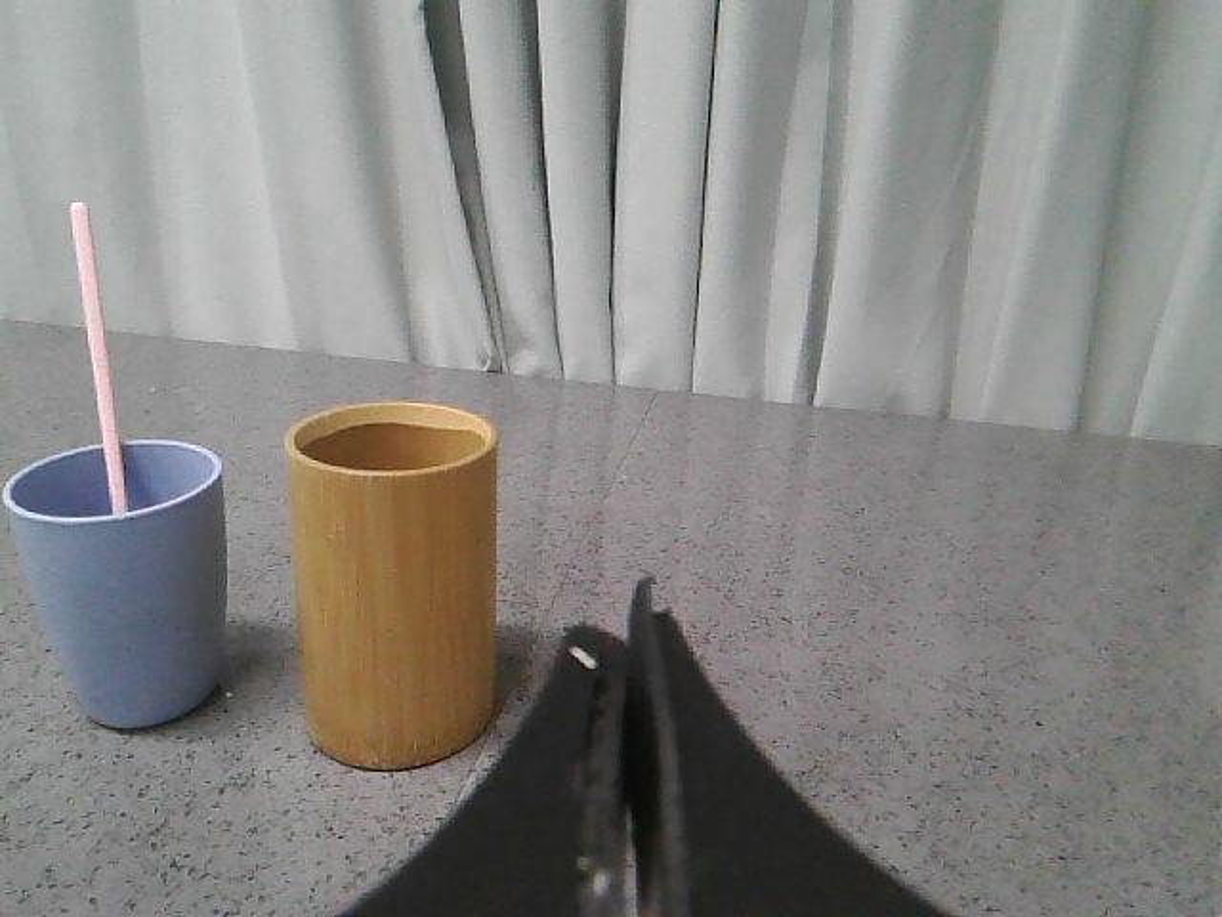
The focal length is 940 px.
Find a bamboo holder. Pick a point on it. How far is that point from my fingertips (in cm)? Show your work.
Where the fingertips would meet: pixel (628, 694), depth ≈ 11.7 cm
Bamboo holder: pixel (392, 478), depth ≈ 33.7 cm
Ahead = object depth - fingertip depth = 33.7 - 11.7 = 22.0 cm
Right of the fingertips ≈ -7.9 cm
Down from the fingertips ≈ -1.7 cm
Total distance = √(ahead² + right² + down²) = √(22.0² + (-7.9)² + (-1.7)²) = 23.4 cm
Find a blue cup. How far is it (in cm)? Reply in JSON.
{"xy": [125, 587], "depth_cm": 36.4}
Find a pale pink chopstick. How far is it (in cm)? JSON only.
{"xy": [86, 266], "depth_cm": 37.0}
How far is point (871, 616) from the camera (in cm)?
50.5
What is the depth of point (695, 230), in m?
0.793
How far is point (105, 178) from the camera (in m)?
0.882
